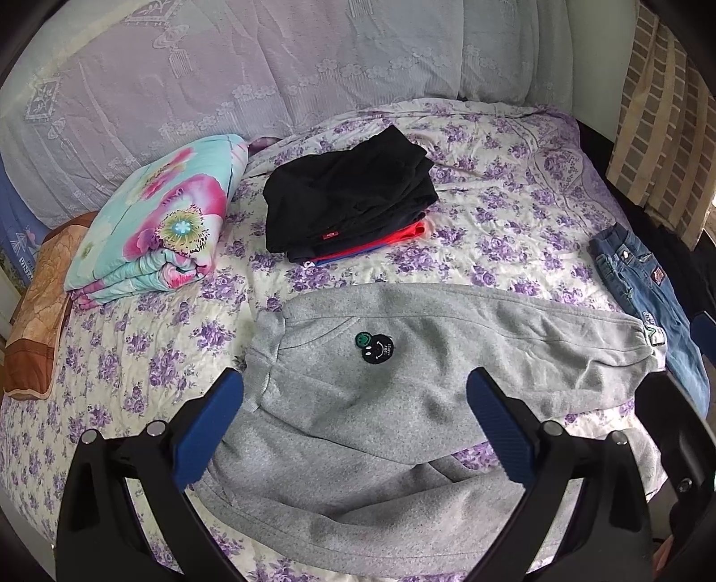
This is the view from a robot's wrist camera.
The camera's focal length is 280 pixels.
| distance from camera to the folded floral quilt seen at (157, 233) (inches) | 13.9 |
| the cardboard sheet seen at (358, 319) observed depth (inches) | Cardboard sheet not found. |
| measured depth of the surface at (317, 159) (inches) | 17.1 |
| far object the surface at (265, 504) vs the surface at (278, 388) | surface at (278, 388) |
